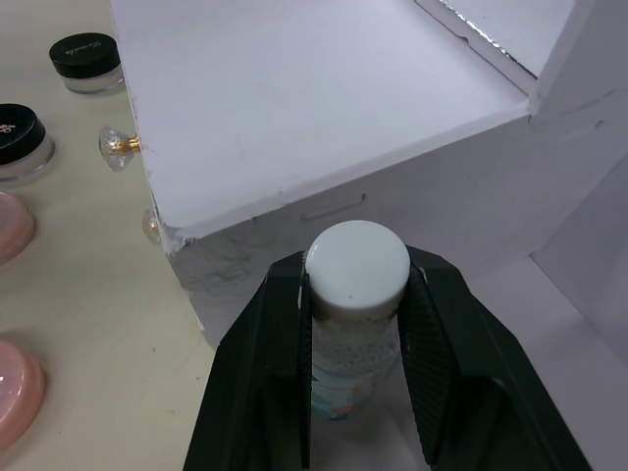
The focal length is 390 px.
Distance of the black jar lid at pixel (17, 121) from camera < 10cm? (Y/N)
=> N
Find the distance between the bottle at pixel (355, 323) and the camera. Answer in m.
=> Approximately 0.083m
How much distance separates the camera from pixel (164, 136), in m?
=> Approximately 0.119m
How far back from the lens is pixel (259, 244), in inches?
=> Approximately 4.2in
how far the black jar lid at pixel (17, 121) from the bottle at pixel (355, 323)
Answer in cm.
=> Approximately 29.1cm
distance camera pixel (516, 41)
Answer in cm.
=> Approximately 12.1cm
